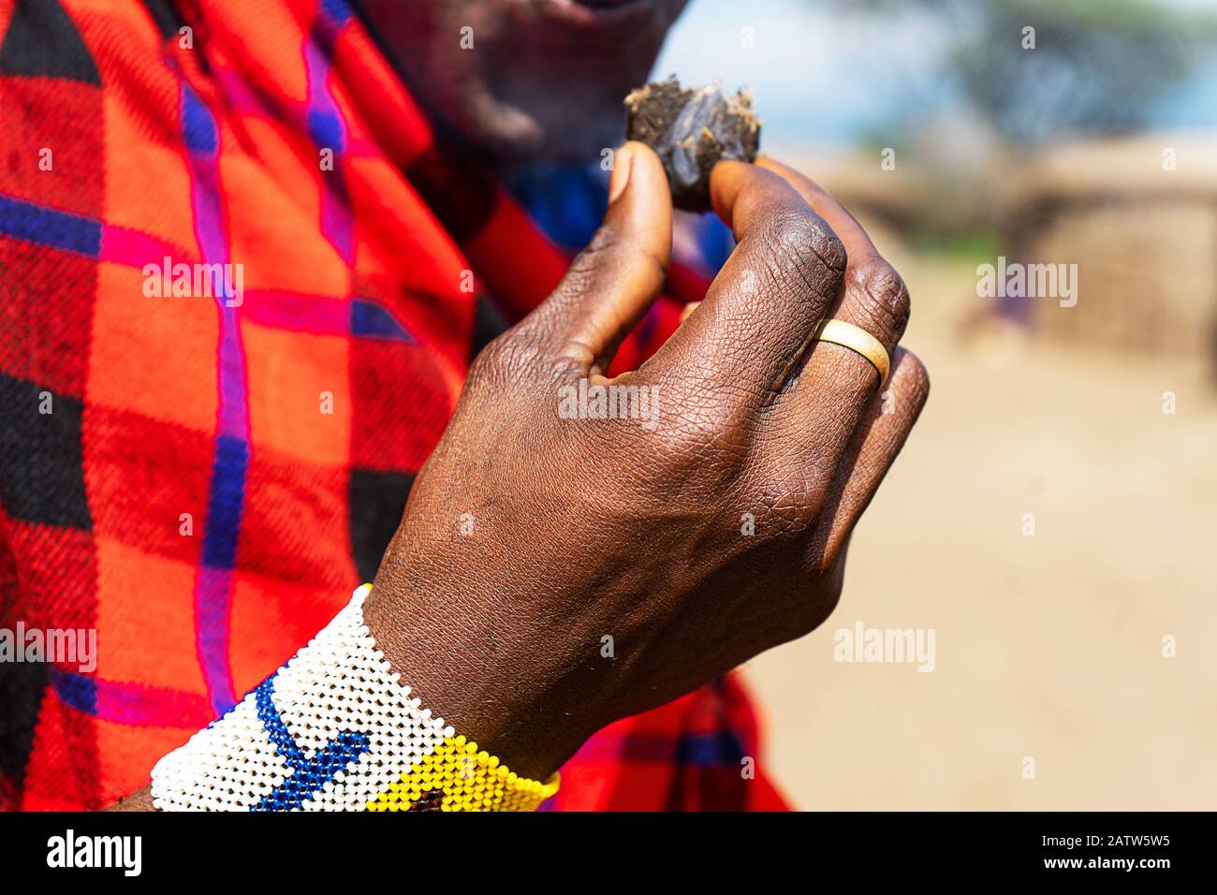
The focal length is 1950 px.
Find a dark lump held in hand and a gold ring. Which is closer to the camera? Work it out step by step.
Dark lump held in hand: pixel (693, 133), depth ≈ 50.4 cm
Gold ring: pixel (855, 344), depth ≈ 45.3 cm
Comparison: 45.3 < 50.4
Closer to the camera: gold ring
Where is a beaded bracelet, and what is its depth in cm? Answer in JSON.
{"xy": [335, 741], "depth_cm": 44.4}
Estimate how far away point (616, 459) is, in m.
0.428
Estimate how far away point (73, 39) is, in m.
0.462
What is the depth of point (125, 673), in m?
0.455
